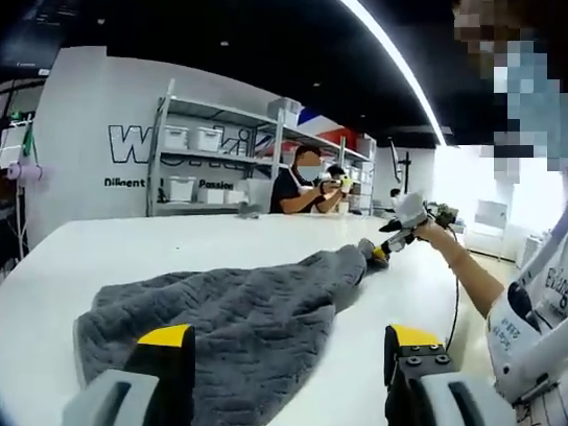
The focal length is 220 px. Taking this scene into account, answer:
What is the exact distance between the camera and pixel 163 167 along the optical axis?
2404 millimetres

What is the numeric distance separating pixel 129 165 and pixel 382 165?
5.846 meters

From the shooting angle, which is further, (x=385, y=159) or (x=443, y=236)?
(x=385, y=159)

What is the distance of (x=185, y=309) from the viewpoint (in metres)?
0.250

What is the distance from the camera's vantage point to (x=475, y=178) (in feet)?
12.536

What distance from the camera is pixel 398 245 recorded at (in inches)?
19.79

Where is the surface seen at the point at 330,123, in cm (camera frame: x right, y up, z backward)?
(101.7, 202.2, -461.0)

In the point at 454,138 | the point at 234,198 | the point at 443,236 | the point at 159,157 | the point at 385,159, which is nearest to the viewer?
the point at 443,236

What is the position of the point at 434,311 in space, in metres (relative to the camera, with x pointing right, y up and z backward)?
(0.264, -0.170, -0.292)

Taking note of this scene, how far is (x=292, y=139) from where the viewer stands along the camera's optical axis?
3.632 metres

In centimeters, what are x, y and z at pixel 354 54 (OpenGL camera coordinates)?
(89.3, 213.7, -227.8)

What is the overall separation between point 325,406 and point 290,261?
0.414 m

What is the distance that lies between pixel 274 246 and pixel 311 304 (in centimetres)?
38.2

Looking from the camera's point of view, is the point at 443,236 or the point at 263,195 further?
the point at 263,195

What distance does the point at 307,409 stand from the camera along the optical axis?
0.132 m

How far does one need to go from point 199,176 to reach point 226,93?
129.2 centimetres

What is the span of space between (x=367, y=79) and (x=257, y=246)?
3468 mm

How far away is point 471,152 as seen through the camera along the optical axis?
389.5 cm

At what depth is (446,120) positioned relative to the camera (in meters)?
3.564

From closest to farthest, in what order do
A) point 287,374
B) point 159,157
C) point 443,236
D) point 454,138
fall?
point 287,374
point 443,236
point 159,157
point 454,138

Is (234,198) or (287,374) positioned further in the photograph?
(234,198)

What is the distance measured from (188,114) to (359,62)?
2.398 m

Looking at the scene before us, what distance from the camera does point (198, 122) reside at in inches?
102.84
